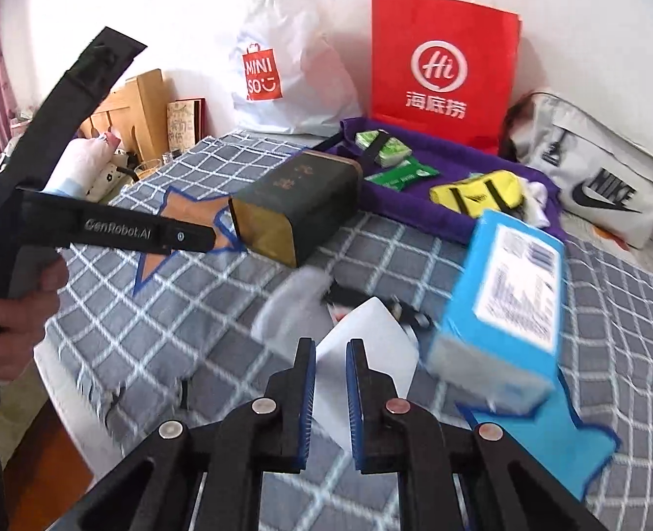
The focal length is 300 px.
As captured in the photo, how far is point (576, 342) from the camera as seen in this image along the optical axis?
0.21m

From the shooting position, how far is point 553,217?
0.29 m

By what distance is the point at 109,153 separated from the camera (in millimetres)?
849

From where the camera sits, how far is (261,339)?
0.23 meters

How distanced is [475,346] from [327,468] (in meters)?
0.12

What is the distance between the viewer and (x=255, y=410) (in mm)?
71

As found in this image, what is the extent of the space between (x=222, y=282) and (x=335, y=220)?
0.13 metres

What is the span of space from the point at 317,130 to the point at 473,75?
0.911 ft

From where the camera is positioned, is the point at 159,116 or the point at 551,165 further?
the point at 159,116

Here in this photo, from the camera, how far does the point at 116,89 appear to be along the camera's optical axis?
0.76 meters

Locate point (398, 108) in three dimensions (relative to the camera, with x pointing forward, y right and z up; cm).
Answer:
(44.8, 11.9, 26.3)

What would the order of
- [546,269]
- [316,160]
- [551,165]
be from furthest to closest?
[551,165] → [316,160] → [546,269]

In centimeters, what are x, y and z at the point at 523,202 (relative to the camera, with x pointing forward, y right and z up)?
(28.6, 22.3, 7.2)

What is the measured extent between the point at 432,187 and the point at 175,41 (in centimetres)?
87.9

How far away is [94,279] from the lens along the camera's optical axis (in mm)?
271

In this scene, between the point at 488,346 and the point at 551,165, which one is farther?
the point at 551,165

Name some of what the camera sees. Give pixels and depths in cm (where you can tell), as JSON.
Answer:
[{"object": "blanket", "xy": [226, 300], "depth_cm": 25.5}, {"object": "white sponge", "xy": [383, 345]}]

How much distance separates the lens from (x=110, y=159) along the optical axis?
2.884 ft
